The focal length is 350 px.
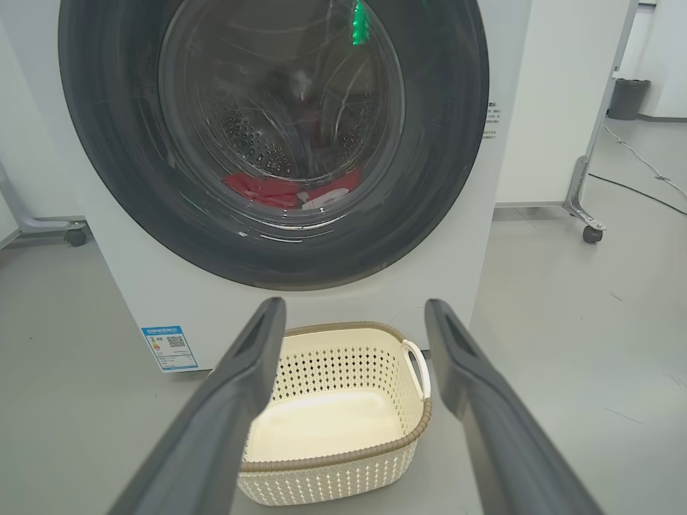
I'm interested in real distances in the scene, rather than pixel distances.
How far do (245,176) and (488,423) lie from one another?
1.651 ft

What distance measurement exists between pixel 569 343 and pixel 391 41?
66.4 centimetres

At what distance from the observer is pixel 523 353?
68.1cm

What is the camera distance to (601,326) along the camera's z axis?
73.1 cm

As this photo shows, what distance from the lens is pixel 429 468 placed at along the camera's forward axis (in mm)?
498

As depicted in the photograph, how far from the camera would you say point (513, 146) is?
1.052 meters

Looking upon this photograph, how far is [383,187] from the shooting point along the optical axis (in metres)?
0.498

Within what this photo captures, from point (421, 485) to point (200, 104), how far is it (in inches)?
23.66

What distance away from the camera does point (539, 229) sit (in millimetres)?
1134

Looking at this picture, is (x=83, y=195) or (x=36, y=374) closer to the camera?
(x=83, y=195)

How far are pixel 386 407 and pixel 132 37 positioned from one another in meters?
0.613

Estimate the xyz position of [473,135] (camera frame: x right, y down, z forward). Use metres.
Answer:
(0.159, -0.148, 0.424)

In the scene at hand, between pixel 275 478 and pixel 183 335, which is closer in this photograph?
pixel 275 478

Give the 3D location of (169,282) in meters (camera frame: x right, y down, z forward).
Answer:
(-0.268, 0.041, 0.554)

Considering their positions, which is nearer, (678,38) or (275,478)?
(275,478)

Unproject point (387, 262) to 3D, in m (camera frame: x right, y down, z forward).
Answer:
(0.065, 0.009, 0.508)

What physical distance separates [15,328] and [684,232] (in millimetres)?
1960

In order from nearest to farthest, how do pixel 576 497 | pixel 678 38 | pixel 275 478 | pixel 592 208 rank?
pixel 576 497
pixel 275 478
pixel 592 208
pixel 678 38

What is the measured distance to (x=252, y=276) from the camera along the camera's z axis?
1.657 ft

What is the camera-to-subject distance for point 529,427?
65mm

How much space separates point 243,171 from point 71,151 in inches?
8.25

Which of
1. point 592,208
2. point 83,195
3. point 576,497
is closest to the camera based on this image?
point 576,497

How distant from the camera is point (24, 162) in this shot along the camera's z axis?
1.082 meters
